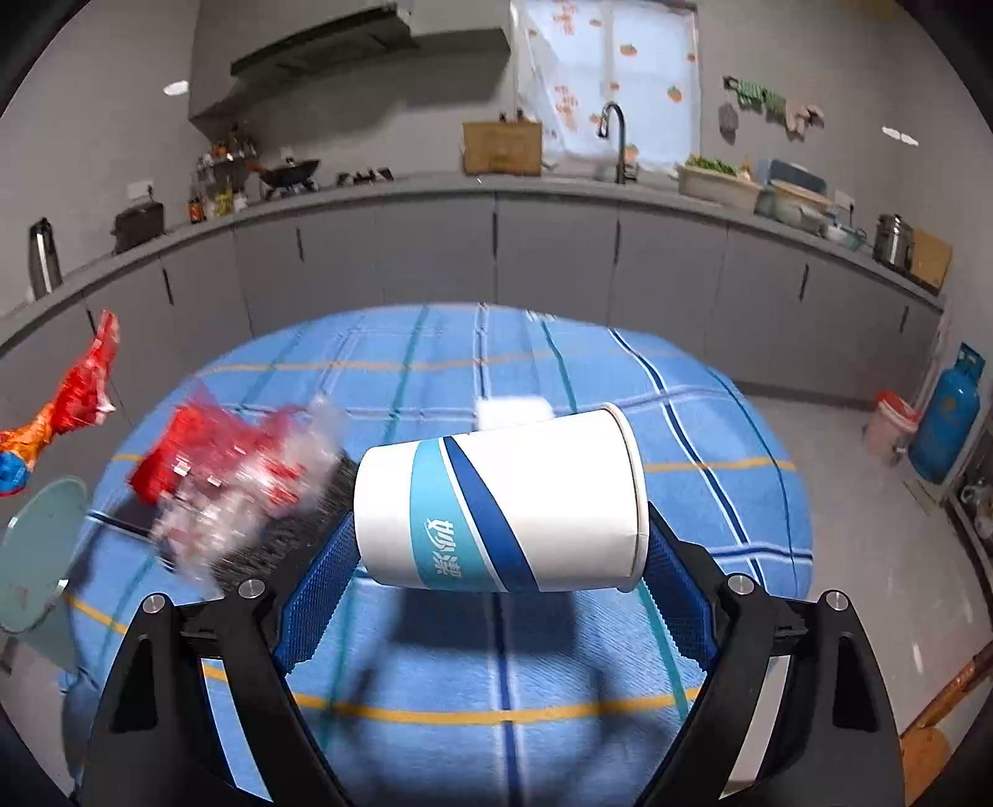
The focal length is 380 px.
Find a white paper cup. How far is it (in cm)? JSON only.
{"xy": [539, 505], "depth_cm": 10.3}
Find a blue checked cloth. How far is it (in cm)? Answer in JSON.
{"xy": [429, 696], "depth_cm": 13.1}
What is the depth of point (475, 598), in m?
0.181
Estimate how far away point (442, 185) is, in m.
1.172
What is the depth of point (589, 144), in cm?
146.1
